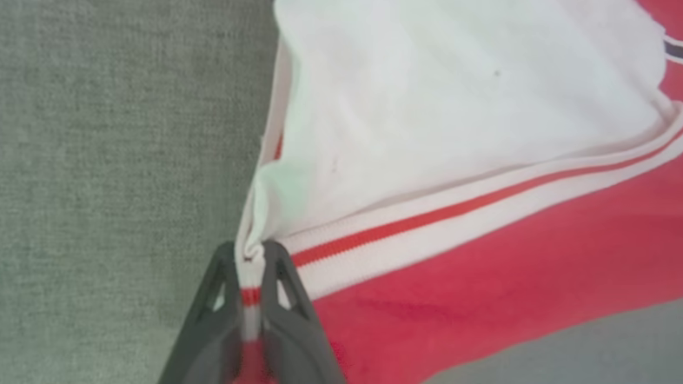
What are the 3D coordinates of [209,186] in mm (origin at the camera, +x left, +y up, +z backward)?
(38, 2, -119)

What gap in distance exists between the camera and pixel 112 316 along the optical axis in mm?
121

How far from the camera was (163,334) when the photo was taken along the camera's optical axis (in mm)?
130

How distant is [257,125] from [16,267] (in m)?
0.079

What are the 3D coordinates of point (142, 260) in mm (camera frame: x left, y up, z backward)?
(58, -20, -118)

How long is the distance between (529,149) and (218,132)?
0.112m

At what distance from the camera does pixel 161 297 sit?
0.408 ft

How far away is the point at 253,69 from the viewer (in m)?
0.115

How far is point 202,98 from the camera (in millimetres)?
111

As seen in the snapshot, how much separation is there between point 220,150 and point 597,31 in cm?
14.1

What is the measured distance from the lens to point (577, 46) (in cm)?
15.7

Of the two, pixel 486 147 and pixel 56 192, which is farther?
pixel 486 147

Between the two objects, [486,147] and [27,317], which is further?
[486,147]

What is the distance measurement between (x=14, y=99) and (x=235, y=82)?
0.184ft

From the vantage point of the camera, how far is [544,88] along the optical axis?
162 mm

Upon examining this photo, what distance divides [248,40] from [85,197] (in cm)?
6.2

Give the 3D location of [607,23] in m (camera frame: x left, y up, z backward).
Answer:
(-0.093, 0.060, -0.168)

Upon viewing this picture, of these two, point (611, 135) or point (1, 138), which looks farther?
point (611, 135)

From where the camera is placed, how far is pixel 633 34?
17.2 cm

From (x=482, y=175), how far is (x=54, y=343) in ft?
0.495

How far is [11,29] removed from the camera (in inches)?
3.44
